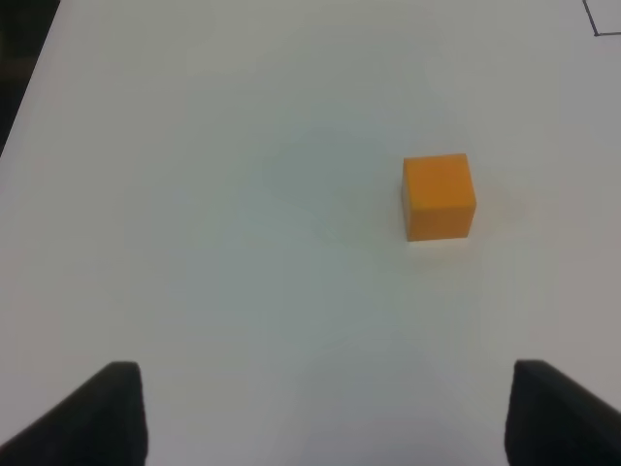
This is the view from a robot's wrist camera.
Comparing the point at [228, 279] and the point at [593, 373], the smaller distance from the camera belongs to the point at [593, 373].
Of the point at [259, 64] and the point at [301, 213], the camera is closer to the point at [301, 213].
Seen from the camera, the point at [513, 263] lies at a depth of 0.38 metres.
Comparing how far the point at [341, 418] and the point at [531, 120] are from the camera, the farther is the point at [531, 120].
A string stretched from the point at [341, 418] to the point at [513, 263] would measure 0.15 metres.
